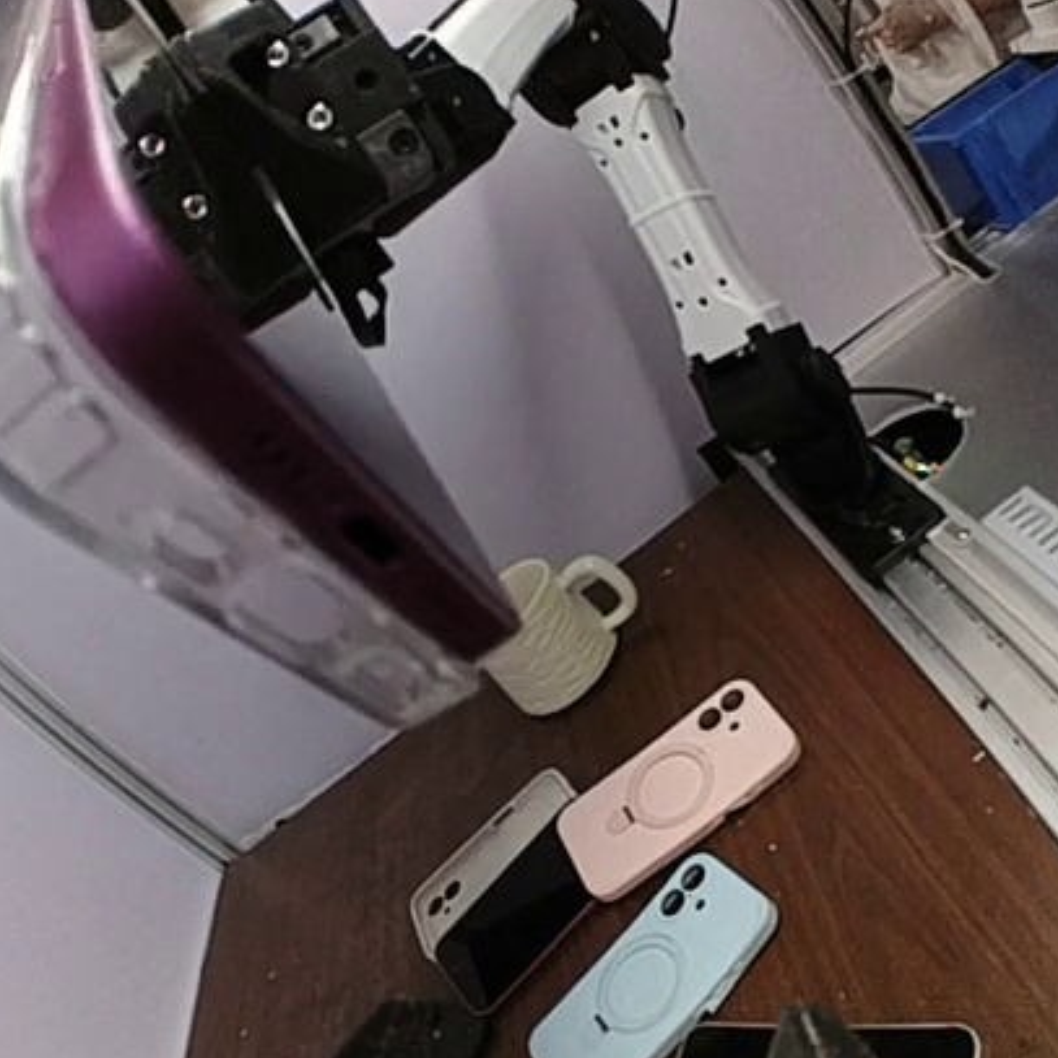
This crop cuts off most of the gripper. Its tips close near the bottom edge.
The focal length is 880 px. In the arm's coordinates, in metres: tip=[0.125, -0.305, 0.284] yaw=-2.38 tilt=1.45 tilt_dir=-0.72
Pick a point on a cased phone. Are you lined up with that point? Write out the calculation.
Cased phone: pixel (183, 438)
Going straight down, the gripper lands: below the image
Gap right in the image ≈ 0.025 m
Gap up in the image ≈ -0.001 m
Image right, in the arm's axes = (cos(yaw), sin(yaw)) = (cos(-2.38), sin(-2.38)) = (-0.724, -0.690)
Image up, in the arm's axes = (-sin(yaw), cos(yaw)) = (0.690, -0.724)
Move = gap right × image right + gap up × image up = 0.025 × (-0.724, -0.690) + (-0.001) × (0.690, -0.724) = (-0.019, -0.017) m
Target = tip + move = (0.125, -0.305) + (-0.019, -0.017) = (0.106, -0.322) m
Length of the move = √((-0.019)² + (-0.017)²) = 0.025 m
Lined up (within 0.02 m)? 0.025 ≥ 0.02, so no
